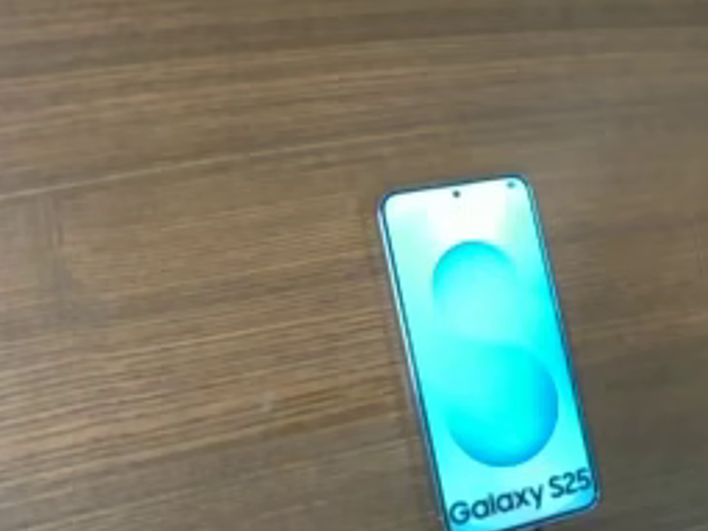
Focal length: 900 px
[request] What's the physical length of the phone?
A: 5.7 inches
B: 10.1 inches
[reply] A: 5.7 inches
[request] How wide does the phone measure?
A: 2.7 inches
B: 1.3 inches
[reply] A: 2.7 inches
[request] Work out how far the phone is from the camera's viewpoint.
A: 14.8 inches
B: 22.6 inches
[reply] A: 14.8 inches
